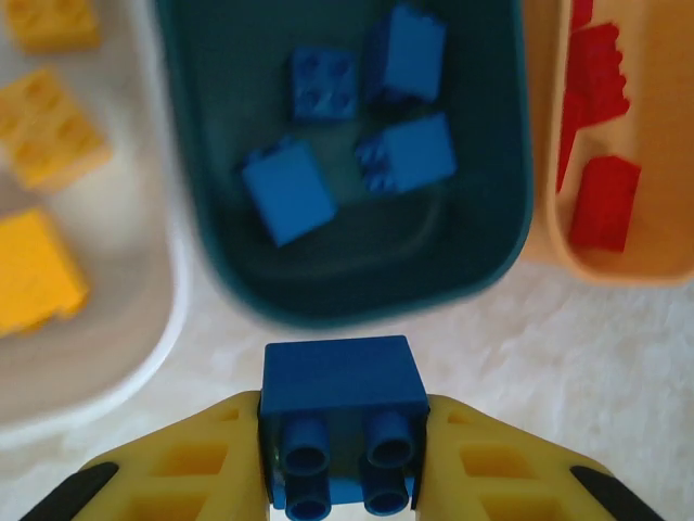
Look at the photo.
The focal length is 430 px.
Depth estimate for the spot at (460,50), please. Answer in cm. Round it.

23 centimeters

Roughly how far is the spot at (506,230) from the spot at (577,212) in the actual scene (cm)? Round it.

13 centimeters

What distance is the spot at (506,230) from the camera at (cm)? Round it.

22 centimeters

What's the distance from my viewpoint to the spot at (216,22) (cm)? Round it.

21 centimeters

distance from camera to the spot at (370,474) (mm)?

85 millimeters

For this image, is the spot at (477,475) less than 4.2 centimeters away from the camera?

no

